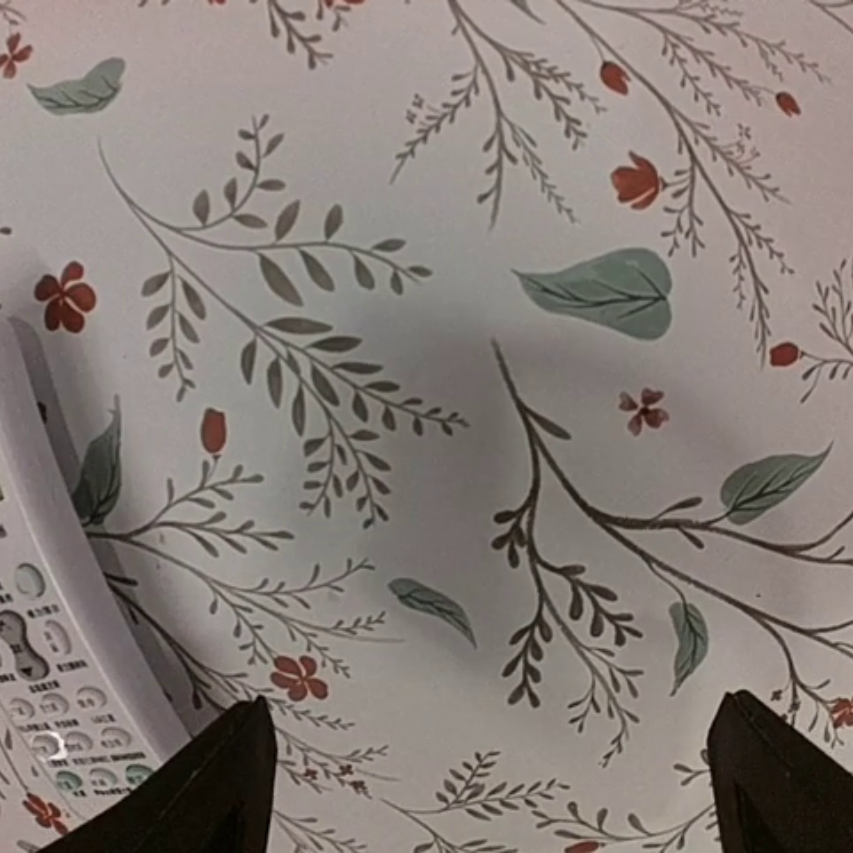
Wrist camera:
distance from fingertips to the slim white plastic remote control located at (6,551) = 11 centimetres
